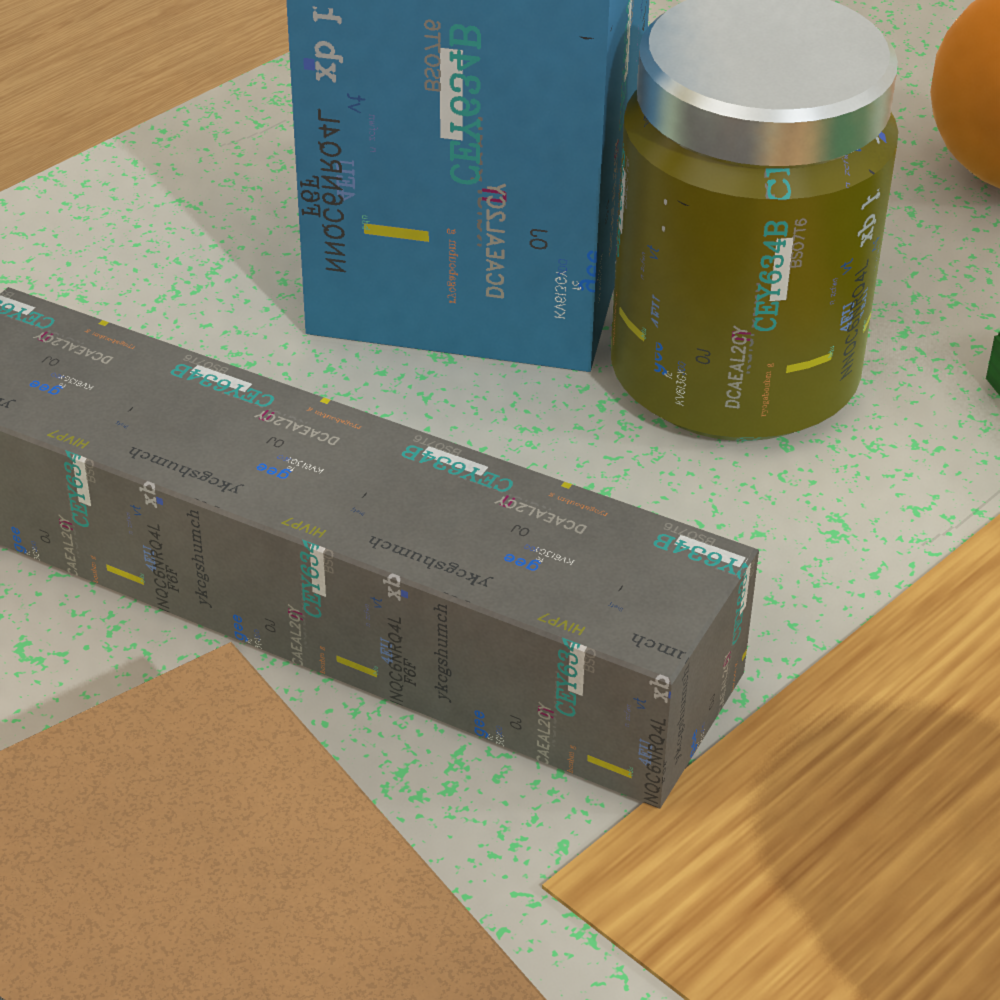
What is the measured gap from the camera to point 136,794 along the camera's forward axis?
15.73 inches

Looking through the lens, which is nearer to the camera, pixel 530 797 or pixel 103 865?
pixel 103 865

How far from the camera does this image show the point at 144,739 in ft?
1.34

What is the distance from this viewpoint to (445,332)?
0.55 meters

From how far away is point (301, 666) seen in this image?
0.47 meters

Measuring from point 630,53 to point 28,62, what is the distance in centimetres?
175.4

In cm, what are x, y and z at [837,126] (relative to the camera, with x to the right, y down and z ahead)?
(7.3, -8.1, 47.5)

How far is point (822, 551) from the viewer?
505 mm

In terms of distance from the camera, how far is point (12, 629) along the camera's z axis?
48.2cm

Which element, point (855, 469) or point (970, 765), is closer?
point (970, 765)

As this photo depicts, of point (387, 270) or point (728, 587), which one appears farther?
point (387, 270)

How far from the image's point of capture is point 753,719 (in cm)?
46.3

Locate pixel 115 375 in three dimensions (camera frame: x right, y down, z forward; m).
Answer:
(-0.086, -0.028, 0.488)

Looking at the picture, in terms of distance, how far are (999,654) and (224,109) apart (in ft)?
0.97

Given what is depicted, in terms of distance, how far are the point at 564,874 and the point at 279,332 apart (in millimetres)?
191

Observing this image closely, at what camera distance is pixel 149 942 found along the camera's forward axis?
14.75 inches

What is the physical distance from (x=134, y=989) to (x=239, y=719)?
63 millimetres
